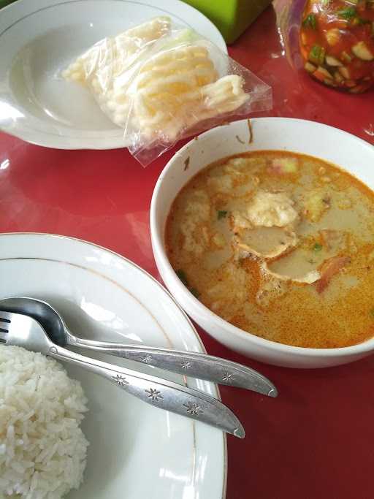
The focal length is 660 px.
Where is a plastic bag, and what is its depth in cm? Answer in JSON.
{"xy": [166, 85], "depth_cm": 45.7}
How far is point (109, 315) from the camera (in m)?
0.380
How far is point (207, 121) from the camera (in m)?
0.472
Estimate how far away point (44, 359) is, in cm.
37.3
